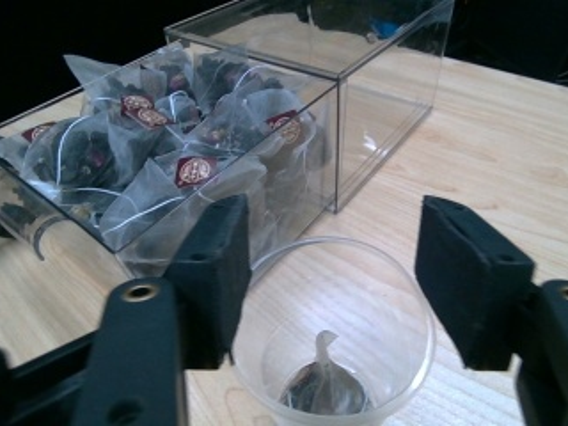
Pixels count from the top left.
depth check: the spot at [123, 197] vs the spot at [313, 217], which is farther
Answer:
the spot at [313, 217]
depth check: the spot at [45, 320] vs the spot at [409, 192], which is farther
Answer:
the spot at [409, 192]
The spot at [286, 167] is how far from the camera?
Answer:
roughly 22.5cm
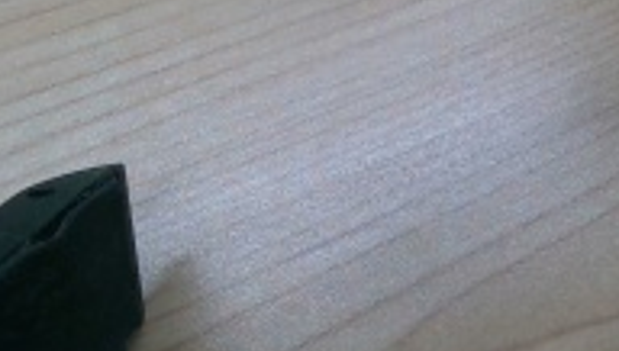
depth check: the spot at [124, 265] vs the spot at [153, 20], which is farther
Answer:
the spot at [153, 20]
The spot at [333, 146] is how far from the camera?
Answer:
roughly 11.1cm
